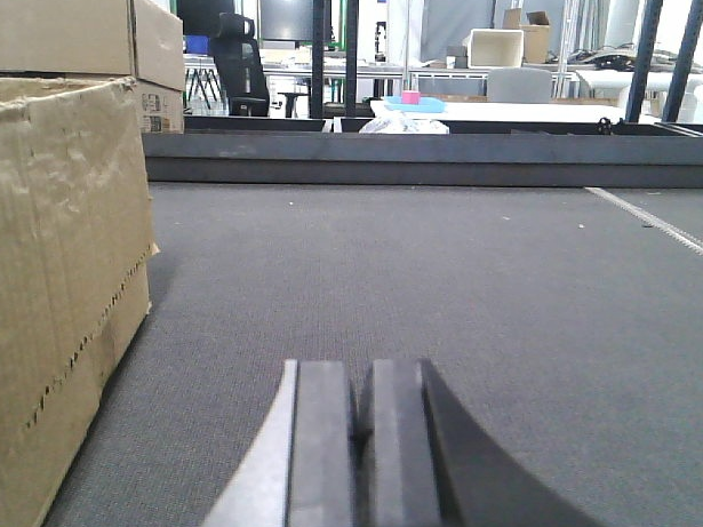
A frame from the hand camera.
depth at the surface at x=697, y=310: 540 millimeters
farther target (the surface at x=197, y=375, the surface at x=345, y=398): The surface at x=197, y=375
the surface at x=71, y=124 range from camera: 328 millimeters
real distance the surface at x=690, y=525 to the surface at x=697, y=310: 296 millimeters
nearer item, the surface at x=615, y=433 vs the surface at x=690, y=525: The surface at x=690, y=525
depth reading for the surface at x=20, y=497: 269 millimeters
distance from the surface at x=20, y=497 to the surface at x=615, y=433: 339 millimeters
